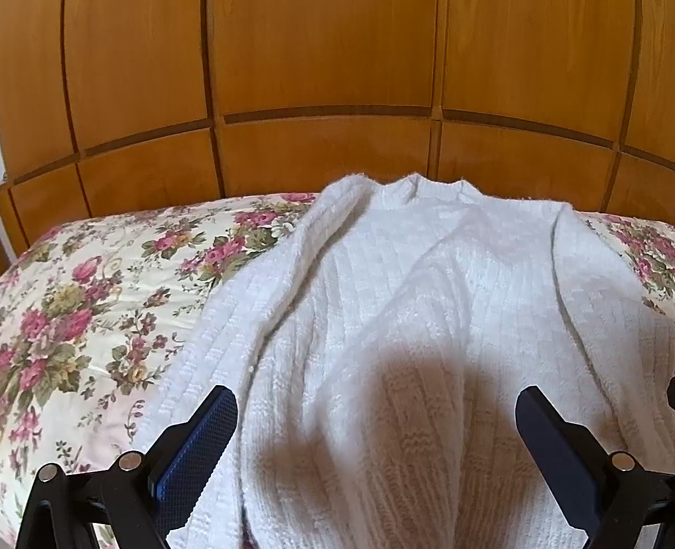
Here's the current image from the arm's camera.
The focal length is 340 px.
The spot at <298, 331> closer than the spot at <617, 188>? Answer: Yes.
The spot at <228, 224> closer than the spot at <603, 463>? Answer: No.
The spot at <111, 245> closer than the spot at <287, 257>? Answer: No.
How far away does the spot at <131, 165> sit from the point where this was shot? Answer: 23.7 inches.
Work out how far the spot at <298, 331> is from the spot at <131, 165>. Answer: 23.6 inches.
